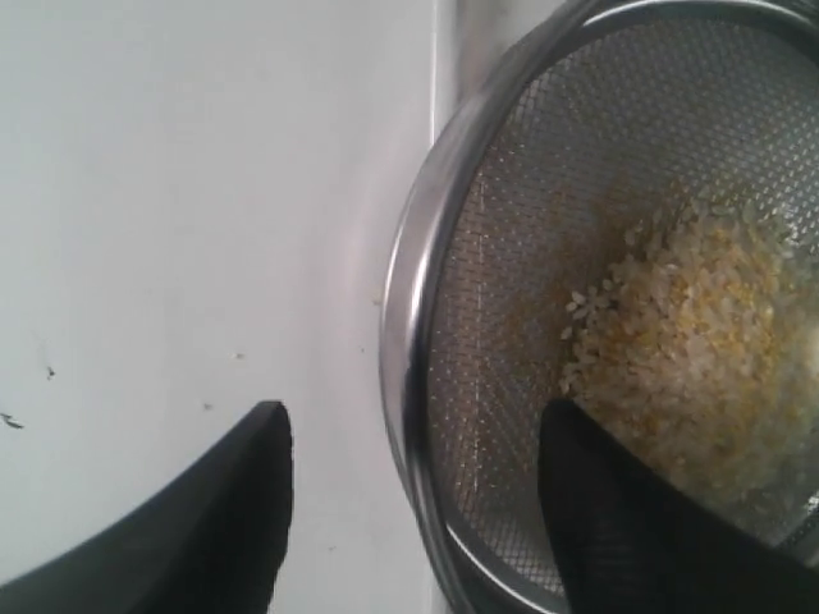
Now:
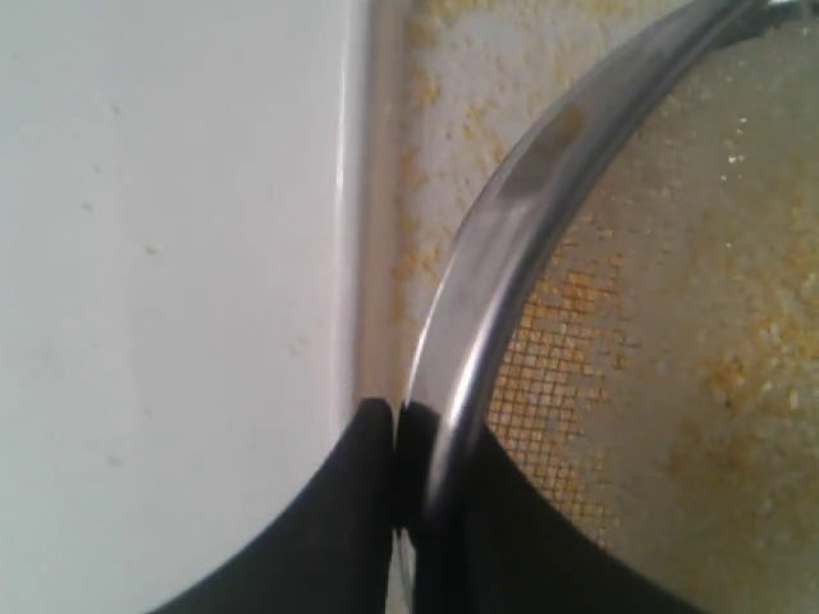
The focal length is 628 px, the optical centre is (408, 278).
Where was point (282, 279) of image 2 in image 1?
[367, 209]
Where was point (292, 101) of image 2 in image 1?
[385, 29]
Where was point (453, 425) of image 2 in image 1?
moved
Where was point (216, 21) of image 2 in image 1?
out of view
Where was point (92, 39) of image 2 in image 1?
out of view
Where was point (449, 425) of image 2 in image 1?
moved
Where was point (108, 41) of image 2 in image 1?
out of view
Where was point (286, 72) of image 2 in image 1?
out of view
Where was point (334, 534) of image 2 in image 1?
on the gripper
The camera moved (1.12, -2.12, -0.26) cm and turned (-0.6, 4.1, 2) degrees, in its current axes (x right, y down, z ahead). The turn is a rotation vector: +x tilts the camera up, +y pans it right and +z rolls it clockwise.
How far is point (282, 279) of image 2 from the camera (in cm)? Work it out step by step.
In image 1: (367, 209)
Lens distortion: small
Corrected for the turn = (367, 209) rotated by (0.6, -4.1, -2) degrees = (319, 204)
Parallax in y = 204 - 279 = -75 px
Pixels from centre = 204 - 278 = -74 px
Depth = (focal length × move down - pixels from centre × move ahead) / parallax = (628 × (-2.12) - (-74) × (-0.26)) / (-75) = (-1331.36 - 19.24) / (-75) = -1350.6 / (-75) = 18.0 cm
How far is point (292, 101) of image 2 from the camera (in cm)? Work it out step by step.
In image 1: (385, 29)
Lens distortion: small
Corrected for the turn = (385, 29) rotated by (0.6, -4.1, -2) degrees = (331, 22)
Parallax in y = 22 - 101 = -79 px
Pixels from centre = 22 - 278 = -256 px
Depth = (focal length × move down - pixels from centre × move ahead) / parallax = (628 × (-2.12) - (-256) × (-0.26)) / (-79) = (-1331.36 - 66.56) / (-79) = -1397.92 / (-79) = 17.7 cm
